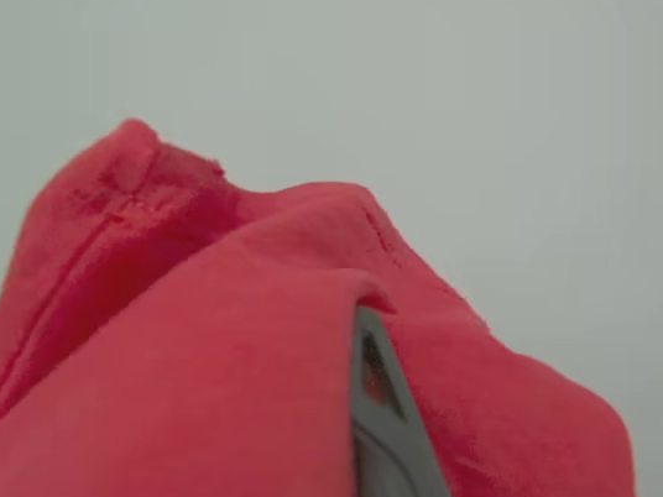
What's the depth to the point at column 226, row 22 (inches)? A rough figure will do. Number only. 24
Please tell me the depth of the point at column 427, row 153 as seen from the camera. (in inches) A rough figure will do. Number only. 23
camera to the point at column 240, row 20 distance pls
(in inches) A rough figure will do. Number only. 24
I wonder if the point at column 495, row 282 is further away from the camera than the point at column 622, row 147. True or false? True
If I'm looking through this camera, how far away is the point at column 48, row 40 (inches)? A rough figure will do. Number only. 26
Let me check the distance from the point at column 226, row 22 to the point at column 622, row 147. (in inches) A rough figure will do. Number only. 15
